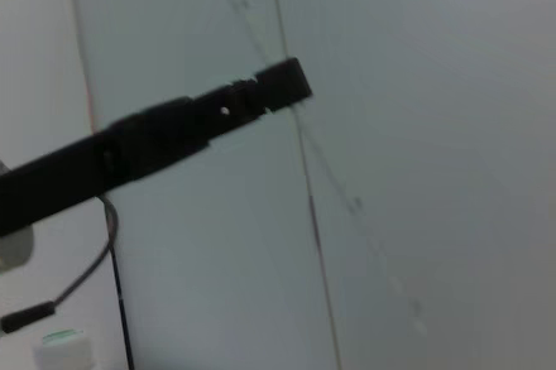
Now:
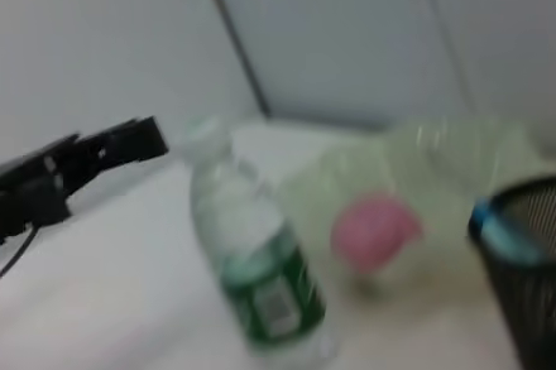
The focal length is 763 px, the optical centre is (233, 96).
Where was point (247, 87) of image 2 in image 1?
[118, 334]
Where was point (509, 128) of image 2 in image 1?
out of view
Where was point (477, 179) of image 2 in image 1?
out of view
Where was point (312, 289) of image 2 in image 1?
out of view
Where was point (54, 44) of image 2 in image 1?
out of view
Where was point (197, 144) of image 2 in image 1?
[58, 355]
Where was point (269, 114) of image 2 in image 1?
[135, 368]
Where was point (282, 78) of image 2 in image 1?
[157, 329]
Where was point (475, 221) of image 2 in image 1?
out of view
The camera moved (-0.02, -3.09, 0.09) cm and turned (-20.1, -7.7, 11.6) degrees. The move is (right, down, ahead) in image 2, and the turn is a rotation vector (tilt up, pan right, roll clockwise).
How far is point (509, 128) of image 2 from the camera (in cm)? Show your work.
Same point in image 1: out of view, so can't triangulate
Depth by eye ≈ 58.1 cm
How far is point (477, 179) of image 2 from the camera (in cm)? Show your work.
Same point in image 1: out of view, so can't triangulate
Depth by eye ≈ 61.0 cm
